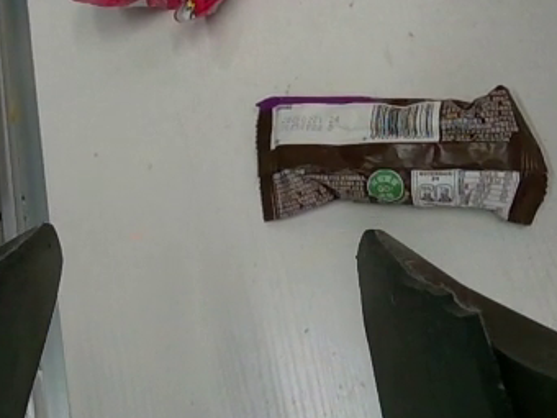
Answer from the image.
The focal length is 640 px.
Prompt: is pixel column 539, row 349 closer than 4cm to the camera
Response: no

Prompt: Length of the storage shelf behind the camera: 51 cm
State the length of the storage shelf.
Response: The storage shelf is 51 cm long.

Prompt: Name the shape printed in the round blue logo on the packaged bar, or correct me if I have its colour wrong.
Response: The round logo is green, not blue.

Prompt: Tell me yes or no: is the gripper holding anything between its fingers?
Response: No, it's empty.

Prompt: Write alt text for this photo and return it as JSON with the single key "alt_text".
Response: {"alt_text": "A wrapped snack bar lying label-up on a pale surface, with dark gripper fingers in the foreground and part of a red package at the top edge."}

